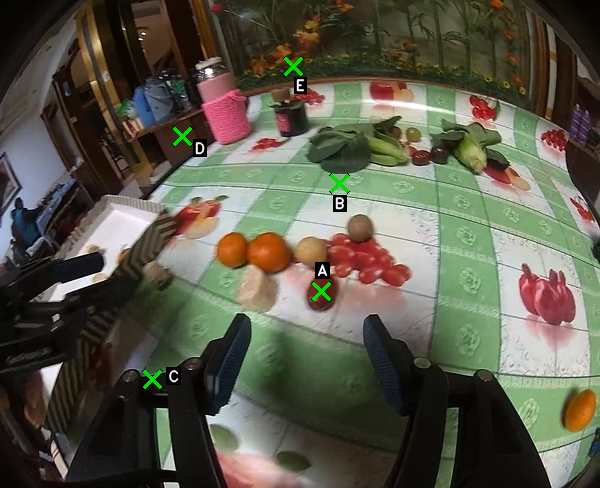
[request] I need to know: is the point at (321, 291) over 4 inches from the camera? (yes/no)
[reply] Yes.
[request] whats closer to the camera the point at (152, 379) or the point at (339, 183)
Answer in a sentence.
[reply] In this photo, of the point at (152, 379) and the point at (339, 183), the one closer to the camera is the point at (152, 379).
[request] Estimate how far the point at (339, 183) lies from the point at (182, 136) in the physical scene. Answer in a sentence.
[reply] The distance separating the point at (182, 136) and the point at (339, 183) is roughly 56.3 inches.
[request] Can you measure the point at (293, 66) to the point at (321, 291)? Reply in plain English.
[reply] Straight-line distance, the point at (293, 66) to the point at (321, 291): 49.7 inches.
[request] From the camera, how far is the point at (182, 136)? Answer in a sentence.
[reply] From the lens, the point at (182, 136) is about 46.3 inches away.
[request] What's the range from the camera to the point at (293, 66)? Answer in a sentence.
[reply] The photo places the point at (293, 66) at a depth of 35.1 inches.
